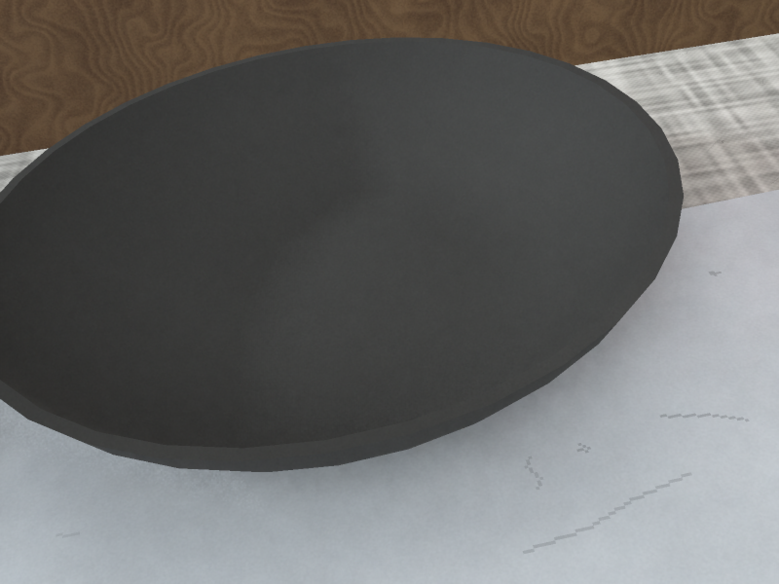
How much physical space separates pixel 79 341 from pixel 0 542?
0.050 metres

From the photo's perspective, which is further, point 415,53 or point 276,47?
point 276,47

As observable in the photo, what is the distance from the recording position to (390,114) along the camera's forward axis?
0.280 meters

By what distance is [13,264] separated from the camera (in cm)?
22.4

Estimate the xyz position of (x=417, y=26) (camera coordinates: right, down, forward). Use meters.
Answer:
(0.019, -0.183, 0.615)

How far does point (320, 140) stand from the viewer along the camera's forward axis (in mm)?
282

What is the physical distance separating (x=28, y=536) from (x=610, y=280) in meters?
0.138

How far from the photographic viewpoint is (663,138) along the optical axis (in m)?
0.213

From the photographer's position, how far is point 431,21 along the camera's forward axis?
0.614m

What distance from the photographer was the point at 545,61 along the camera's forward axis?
254mm

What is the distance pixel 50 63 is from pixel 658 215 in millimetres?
527

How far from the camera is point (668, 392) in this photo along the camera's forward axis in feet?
0.650

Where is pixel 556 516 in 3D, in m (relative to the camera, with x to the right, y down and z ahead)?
(0.033, 0.045, 0.177)

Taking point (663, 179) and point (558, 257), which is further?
point (558, 257)

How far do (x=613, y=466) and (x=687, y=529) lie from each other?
20mm

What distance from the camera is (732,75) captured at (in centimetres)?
30.8

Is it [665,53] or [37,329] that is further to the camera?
[665,53]

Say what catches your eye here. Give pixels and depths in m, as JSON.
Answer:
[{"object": "bowl", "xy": [327, 252], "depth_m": 0.250}]
